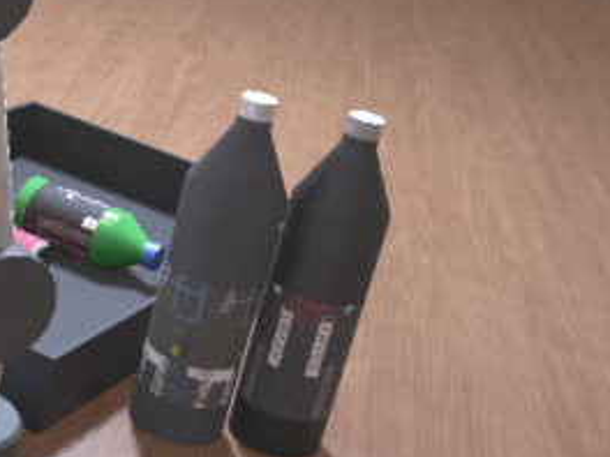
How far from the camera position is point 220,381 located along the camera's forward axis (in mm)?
1288

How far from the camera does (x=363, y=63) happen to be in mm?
2877

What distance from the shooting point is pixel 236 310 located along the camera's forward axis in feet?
4.143

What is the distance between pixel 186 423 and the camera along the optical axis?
1.291 meters

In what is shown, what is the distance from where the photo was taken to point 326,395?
132.1cm

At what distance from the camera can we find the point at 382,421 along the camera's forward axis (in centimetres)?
145.4

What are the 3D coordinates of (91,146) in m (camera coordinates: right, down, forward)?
(-0.267, -0.103, 1.851)

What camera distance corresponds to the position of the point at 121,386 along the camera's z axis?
1374 mm

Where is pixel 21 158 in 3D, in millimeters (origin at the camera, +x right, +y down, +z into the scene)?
(-361, -91, 1881)

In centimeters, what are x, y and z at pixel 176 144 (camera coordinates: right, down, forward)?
(-18.2, -12.0, 211.1)

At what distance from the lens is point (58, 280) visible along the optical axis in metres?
1.555

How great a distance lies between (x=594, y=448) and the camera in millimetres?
1526
